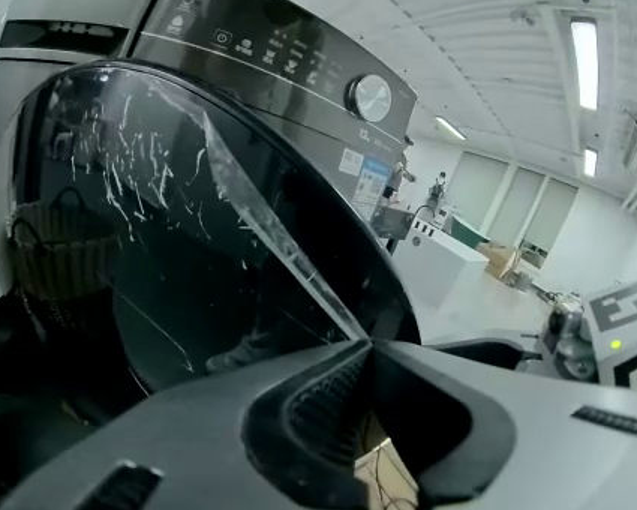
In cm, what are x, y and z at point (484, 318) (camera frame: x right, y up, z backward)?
(185.3, -78.3, -210.9)

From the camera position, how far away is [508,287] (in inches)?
123.22

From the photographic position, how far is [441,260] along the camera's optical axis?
77.69 inches

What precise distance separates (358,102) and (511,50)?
2.924m

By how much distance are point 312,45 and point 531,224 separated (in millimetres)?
5561

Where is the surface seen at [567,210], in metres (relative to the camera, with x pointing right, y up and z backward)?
(4.942, 0.800, -2.796)

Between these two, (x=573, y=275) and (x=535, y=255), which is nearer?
(x=573, y=275)

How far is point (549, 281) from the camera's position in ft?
10.131

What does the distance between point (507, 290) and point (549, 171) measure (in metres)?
2.926

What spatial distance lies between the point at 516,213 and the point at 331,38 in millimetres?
5593

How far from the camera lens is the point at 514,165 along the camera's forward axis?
362.8 cm

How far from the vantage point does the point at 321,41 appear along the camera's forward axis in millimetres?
205

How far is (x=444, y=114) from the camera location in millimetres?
3794

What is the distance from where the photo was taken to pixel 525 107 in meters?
2.010

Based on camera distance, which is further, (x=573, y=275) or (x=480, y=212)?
(x=480, y=212)

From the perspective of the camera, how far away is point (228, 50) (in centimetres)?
18.1

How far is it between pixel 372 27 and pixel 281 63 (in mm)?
3467

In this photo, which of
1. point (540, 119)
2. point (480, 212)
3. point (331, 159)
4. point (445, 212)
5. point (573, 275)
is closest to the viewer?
point (331, 159)

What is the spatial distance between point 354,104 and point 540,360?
33.4 centimetres

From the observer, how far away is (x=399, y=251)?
2.312 meters

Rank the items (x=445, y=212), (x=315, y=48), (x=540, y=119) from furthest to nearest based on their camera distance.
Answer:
(x=445, y=212) > (x=540, y=119) > (x=315, y=48)

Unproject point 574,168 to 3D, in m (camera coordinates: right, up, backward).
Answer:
(4.717, 1.559, -2.352)

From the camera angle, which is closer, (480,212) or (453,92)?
(453,92)
